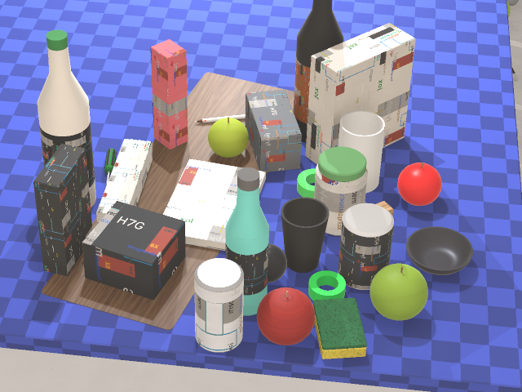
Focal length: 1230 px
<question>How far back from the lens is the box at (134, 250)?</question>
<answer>about 1.75 m</answer>
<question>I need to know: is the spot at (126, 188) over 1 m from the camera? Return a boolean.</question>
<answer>true</answer>
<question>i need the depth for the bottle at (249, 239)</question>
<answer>about 1.66 m</answer>
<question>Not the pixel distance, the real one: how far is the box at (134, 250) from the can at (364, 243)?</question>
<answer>about 0.33 m</answer>
